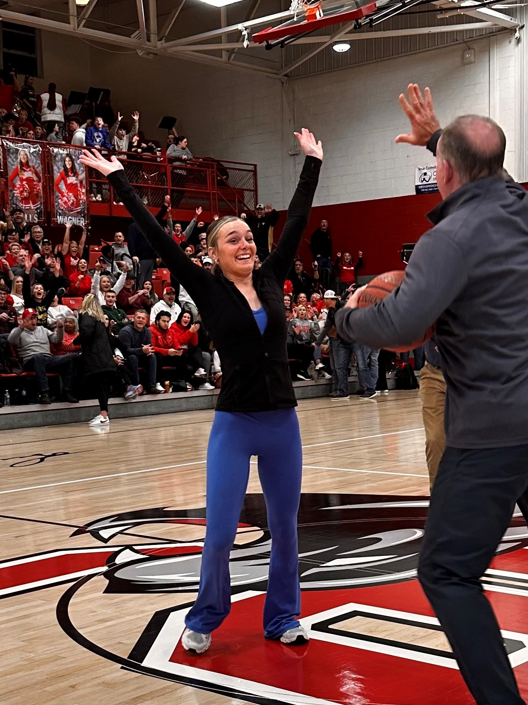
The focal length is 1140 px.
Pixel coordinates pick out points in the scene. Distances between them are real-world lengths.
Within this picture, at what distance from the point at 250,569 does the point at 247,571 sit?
5 cm

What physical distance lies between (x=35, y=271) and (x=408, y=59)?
10615mm

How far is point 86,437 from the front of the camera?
1333 cm

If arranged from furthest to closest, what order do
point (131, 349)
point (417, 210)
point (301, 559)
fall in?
1. point (417, 210)
2. point (131, 349)
3. point (301, 559)

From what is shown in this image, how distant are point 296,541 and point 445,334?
1724 mm

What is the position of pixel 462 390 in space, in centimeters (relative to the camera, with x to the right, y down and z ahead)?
(54, 10, 307)

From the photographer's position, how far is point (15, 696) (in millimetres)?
3987

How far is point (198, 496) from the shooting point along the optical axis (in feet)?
27.6

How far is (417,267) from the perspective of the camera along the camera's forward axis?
2969 mm

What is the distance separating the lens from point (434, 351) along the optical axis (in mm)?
3197

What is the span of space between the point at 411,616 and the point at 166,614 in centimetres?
110

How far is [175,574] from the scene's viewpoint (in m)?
5.86

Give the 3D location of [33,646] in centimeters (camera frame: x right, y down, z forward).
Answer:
(-96, 122, 464)

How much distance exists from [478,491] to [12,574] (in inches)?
144

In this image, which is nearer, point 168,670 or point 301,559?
point 168,670

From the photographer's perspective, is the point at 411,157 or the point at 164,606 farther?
the point at 411,157

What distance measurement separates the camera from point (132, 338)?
55.1ft

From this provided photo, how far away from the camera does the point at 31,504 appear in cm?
843

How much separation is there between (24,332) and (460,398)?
43.0 feet

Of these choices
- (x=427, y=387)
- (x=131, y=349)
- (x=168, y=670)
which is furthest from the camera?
(x=131, y=349)

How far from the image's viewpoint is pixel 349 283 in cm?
2377

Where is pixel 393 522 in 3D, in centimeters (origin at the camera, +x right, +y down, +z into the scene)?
(83, 109, 719)

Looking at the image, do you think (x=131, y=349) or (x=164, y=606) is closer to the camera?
(x=164, y=606)
